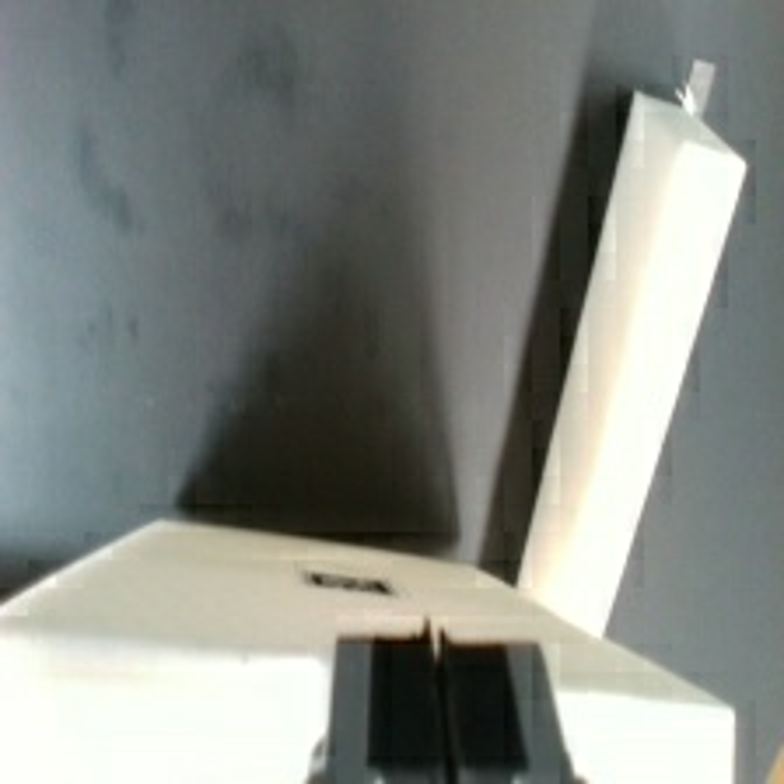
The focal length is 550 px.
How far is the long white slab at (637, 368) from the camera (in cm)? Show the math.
Real size ≈ 3.5 cm
Endpoints: (575, 354), (680, 379)
Size in pixels = √((680 - 575)² + (379 - 354)²) = 108 px
Distance from the camera = focal length · real size / size in pixels = 550 · 3.5 / 108 = 17.8 cm
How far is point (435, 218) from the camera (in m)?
0.185
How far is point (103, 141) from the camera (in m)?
0.165
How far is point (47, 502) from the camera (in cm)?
19.9
